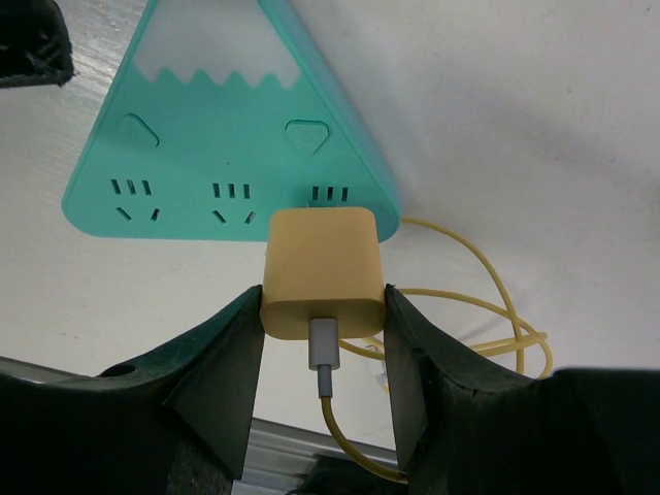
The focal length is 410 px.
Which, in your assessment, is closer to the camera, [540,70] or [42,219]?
[540,70]

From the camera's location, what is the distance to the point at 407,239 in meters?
0.229

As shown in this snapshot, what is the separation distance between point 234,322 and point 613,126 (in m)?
0.207

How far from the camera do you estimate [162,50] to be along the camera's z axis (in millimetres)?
134

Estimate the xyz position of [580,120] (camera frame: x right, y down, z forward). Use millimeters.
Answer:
(120, -62, 200)

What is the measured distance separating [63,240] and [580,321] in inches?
12.54

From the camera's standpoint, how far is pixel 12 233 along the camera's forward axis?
214 mm

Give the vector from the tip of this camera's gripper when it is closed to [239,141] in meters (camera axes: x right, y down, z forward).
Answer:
(-0.033, -0.059, 0.008)

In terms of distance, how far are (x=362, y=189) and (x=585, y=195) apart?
13.3cm

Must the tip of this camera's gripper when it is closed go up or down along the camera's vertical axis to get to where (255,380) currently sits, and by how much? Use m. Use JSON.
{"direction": "down", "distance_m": 0.024}

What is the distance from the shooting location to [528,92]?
192 mm

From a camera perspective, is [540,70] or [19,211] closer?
[540,70]

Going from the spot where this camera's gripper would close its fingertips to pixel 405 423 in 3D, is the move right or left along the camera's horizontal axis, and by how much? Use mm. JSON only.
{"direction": "right", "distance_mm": 21}

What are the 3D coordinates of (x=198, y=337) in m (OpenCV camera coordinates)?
(-0.033, 0.022, 0.095)

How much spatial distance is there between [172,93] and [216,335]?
94 millimetres

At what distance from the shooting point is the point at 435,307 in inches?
10.05

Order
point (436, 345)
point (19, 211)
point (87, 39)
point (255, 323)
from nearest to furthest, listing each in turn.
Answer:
point (436, 345) < point (255, 323) < point (87, 39) < point (19, 211)

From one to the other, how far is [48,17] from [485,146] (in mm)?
185

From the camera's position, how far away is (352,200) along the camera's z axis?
178mm

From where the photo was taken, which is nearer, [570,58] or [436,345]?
[436,345]

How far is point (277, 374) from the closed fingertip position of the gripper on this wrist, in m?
0.150

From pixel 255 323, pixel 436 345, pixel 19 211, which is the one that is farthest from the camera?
pixel 19 211

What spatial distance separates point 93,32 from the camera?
16.9 cm

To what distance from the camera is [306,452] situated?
1.046 ft

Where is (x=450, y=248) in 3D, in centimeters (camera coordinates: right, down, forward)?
(6.4, 0.1, 23.3)

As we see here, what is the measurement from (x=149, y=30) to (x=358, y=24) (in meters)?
0.086

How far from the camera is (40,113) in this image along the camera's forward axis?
185 millimetres
